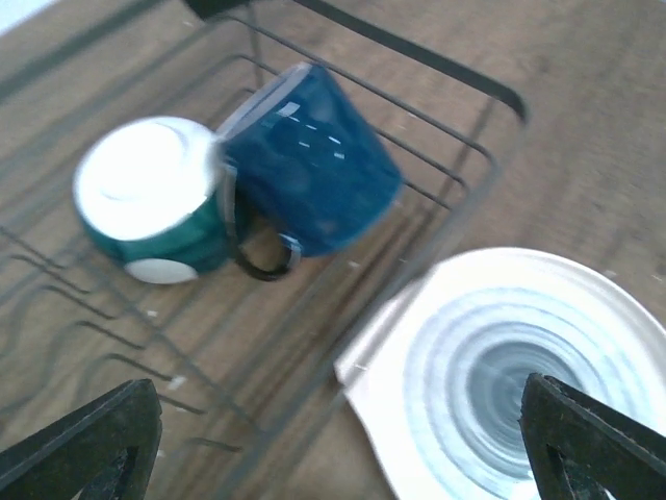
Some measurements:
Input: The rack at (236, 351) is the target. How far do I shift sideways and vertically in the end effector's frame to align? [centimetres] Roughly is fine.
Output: The alignment correction needed for the rack at (236, 351) in gripper coordinates is 7 cm to the left and 10 cm down.
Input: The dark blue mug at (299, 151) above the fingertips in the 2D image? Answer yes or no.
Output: Yes.
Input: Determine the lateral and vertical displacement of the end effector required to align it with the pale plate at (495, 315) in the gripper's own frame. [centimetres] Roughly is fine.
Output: The gripper should go 10 cm to the right and 8 cm down.
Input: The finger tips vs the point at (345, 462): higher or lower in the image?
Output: The finger tips are higher in the image.
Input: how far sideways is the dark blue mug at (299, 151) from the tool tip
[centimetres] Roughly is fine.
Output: Approximately 2 cm to the left.
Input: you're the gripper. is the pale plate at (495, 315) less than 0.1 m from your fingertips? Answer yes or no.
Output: no
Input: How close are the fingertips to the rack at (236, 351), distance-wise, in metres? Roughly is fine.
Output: My estimate: 0.19 m.
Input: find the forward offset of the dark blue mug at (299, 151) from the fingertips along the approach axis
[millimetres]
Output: 141 mm ahead.
